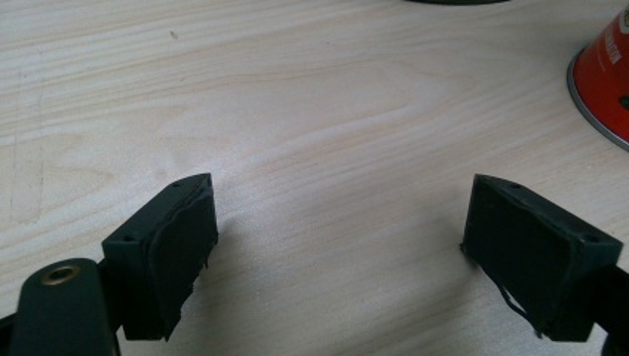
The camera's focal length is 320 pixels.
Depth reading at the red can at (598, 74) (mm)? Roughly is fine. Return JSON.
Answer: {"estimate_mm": 120}
